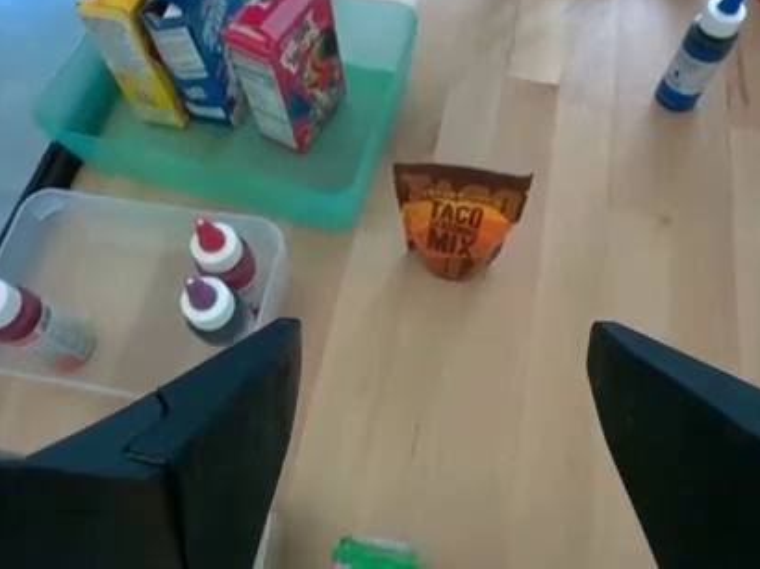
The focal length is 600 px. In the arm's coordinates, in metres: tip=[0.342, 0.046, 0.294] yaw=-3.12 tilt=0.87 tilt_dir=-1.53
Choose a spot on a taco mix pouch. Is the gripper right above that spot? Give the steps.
Taco mix pouch: at (456, 225)
Where the gripper would land: (416, 512)
Offset right in the image ≈ 0.029 m
Offset up in the image ≈ 0.160 m
Image right, in the arm's axes = (cos(yaw), sin(yaw)) = (cos(-3.12), sin(-3.12)) = (-1.000, -0.022)
Image up, in the arm's axes = (-sin(yaw), cos(yaw)) = (0.022, -1.000)
Move = offset right · image right + offset up · image up = 0.029 · (-1.000, -0.022) + 0.160 · (0.022, -1.000) = (-0.025, -0.161) m
Target = tip + move = (0.342, 0.046) + (-0.025, -0.161) = (0.317, -0.115) m
Length of the move = √((-0.025)² + (-0.161)²) = 0.163 m
Lined up (within 0.02 m)? 0.163 ≥ 0.02, so no
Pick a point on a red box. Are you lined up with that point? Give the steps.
Red box: at (286, 58)
Where the gripper would land: (416, 512)
Offset right in the image ≈ -0.083 m
Offset up in the image ≈ 0.274 m
Image right, in the arm's axes = (cos(yaw), sin(yaw)) = (cos(-3.12), sin(-3.12)) = (-1.000, -0.022)
Image up, in the arm's axes = (-sin(yaw), cos(yaw)) = (0.022, -1.000)
Move = offset right · image right + offset up · image up = -0.083 · (-1.000, -0.022) + 0.274 · (0.022, -1.000) = (0.089, -0.272) m
Target = tip + move = (0.342, 0.046) + (0.089, -0.272) = (0.431, -0.226) m
Length of the move = √(0.089² + (-0.272)²) = 0.286 m
Lined up (within 0.02 m)? 0.286 ≥ 0.02, so no
